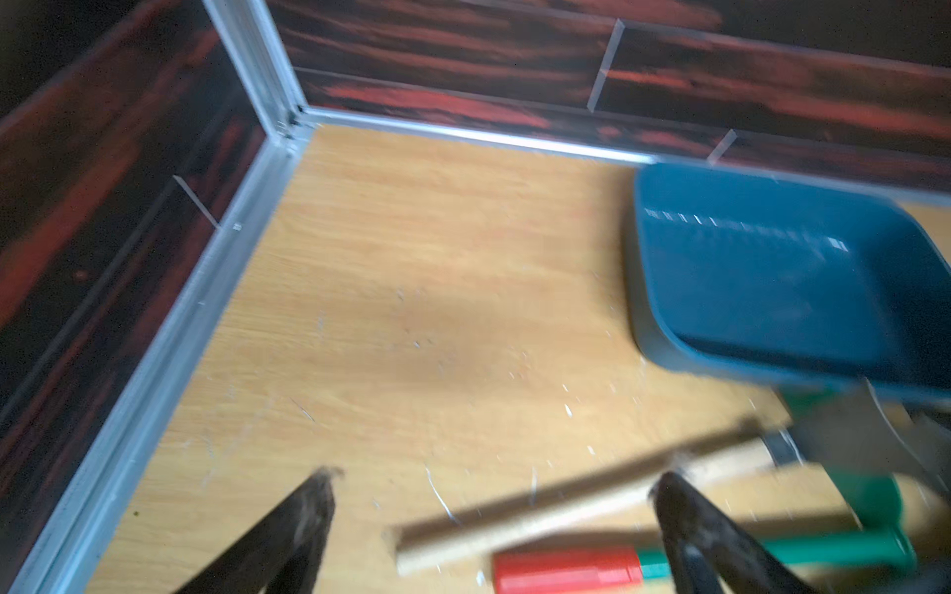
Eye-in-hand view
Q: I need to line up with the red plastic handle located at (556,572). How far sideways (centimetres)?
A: right: 5.7 centimetres
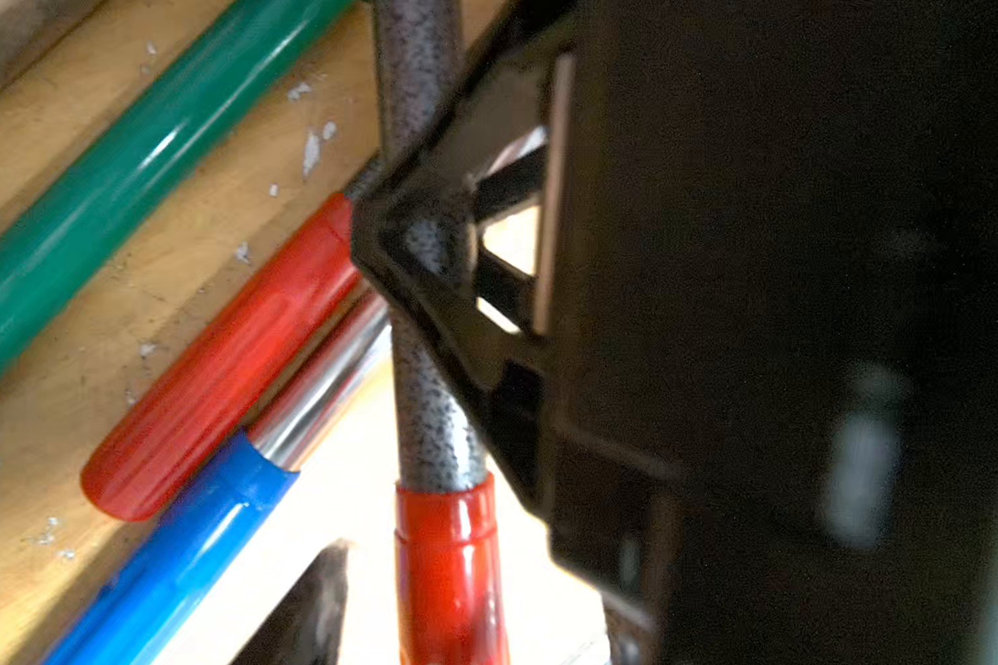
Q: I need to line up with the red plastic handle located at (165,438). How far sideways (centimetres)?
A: left: 8.8 centimetres
